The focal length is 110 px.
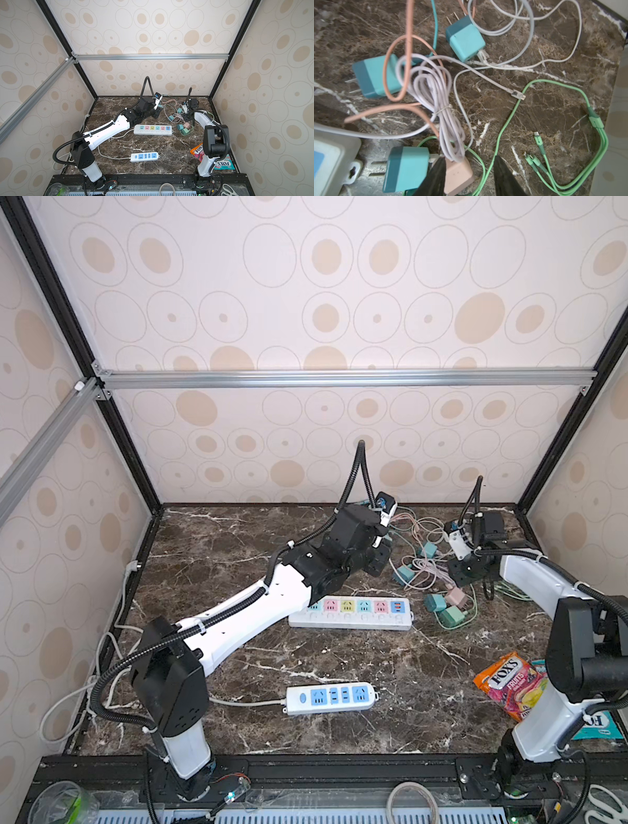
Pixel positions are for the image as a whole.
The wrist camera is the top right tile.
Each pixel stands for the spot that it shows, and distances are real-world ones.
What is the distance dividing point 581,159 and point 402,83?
324 mm

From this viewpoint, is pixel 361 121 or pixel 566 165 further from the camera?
pixel 566 165

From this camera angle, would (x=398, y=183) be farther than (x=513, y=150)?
No

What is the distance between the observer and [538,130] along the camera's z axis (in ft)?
0.656

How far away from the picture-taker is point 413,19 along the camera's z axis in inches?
6.51

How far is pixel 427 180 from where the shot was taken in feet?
0.223

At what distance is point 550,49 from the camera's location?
208 mm

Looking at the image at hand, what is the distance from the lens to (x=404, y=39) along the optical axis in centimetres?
16.3

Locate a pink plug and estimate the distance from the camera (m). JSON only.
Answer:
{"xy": [458, 176], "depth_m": 0.137}

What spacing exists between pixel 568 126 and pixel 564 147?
0.122 ft

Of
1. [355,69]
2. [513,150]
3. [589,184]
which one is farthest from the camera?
[589,184]

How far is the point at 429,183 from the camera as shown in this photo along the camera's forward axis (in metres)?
0.066

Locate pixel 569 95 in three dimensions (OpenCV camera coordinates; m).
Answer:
(0.181, -0.005, 0.213)

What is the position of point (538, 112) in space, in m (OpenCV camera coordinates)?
(0.118, 0.023, 0.201)

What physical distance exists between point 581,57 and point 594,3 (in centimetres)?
11.0

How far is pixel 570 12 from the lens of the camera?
21.8cm

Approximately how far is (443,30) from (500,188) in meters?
0.191

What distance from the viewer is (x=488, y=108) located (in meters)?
0.184
